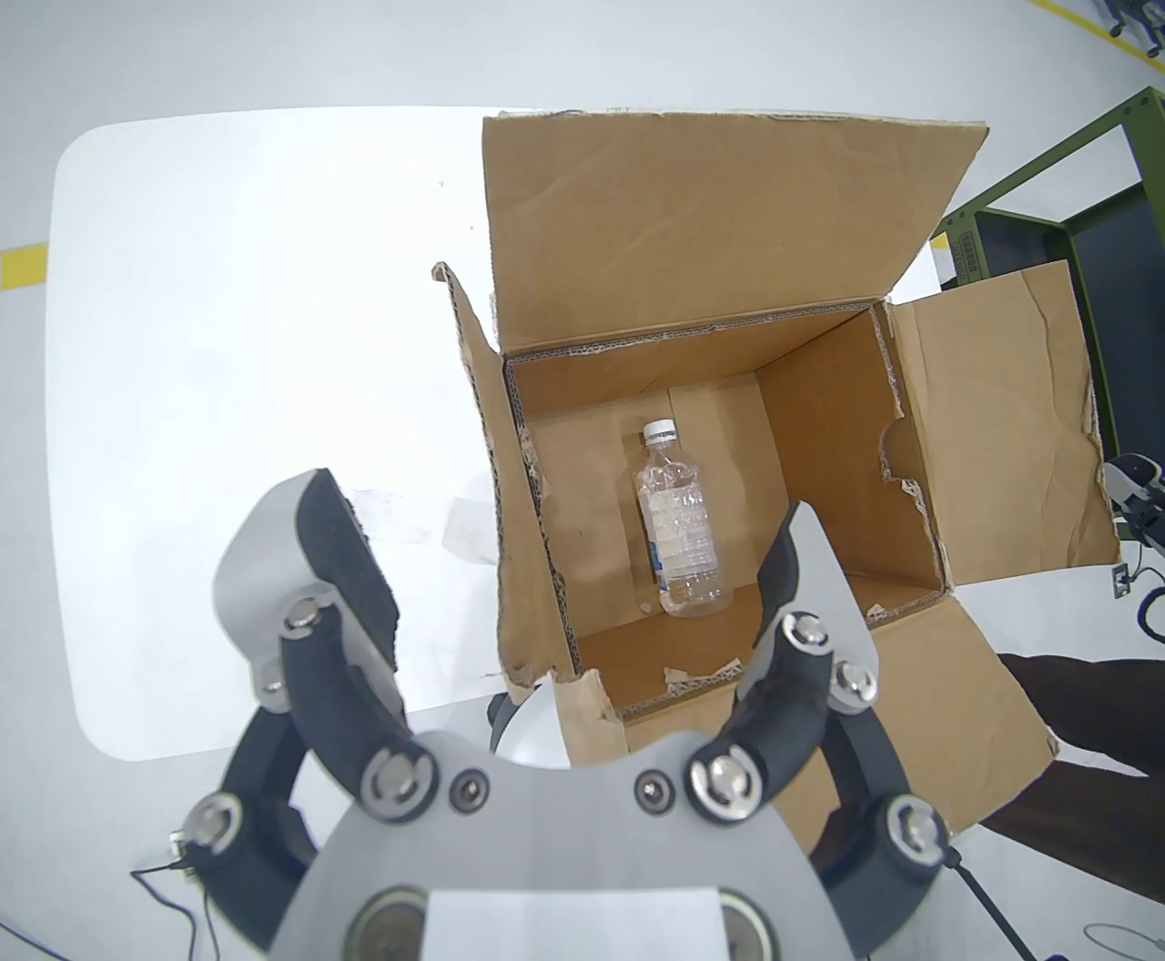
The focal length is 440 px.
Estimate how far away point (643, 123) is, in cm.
17.9
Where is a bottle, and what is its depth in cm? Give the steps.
Location: (673, 509)
Opposite edges: (644, 527), (706, 510)
Size in pixels = √((706 - 644)² + (527 - 510)²) = 64 px
True size ≈ 6.1 cm
Distance = focal length × true size / size in pixels = 440 × 6.1 / 64 = 41.9 cm
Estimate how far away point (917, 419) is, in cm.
32.7
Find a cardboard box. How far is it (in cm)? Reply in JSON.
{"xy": [705, 271], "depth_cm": 25.8}
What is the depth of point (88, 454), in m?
0.35
